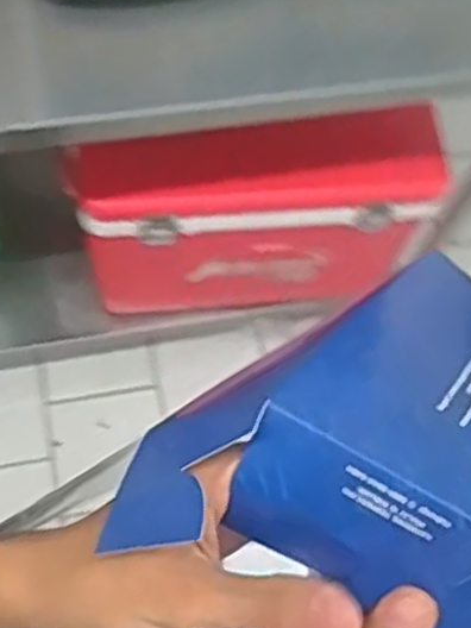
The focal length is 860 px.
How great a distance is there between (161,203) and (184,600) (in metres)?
0.825

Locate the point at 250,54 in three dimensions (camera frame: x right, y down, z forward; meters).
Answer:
(0.015, -0.251, 0.840)

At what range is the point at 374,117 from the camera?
44.04 inches

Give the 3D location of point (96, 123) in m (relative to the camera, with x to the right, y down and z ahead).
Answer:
(-0.128, -0.176, 0.800)

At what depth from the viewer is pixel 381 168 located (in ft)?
3.658

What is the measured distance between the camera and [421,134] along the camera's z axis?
3.658 ft

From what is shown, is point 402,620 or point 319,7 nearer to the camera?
point 402,620

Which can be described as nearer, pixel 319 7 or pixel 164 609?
pixel 164 609

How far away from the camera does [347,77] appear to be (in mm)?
844

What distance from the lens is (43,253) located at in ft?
4.691

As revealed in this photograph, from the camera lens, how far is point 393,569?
29.5 cm

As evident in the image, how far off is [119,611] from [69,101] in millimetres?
630

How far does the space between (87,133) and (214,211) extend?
309 mm

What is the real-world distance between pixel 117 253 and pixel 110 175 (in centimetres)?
19.3

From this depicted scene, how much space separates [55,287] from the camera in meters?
1.390

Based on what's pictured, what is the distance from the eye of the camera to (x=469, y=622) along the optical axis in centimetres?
28.8

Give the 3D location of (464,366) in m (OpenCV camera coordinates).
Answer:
(0.093, 0.021, 0.349)

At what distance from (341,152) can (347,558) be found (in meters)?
0.883

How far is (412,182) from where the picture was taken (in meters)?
1.119

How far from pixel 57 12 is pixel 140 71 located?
0.097 metres
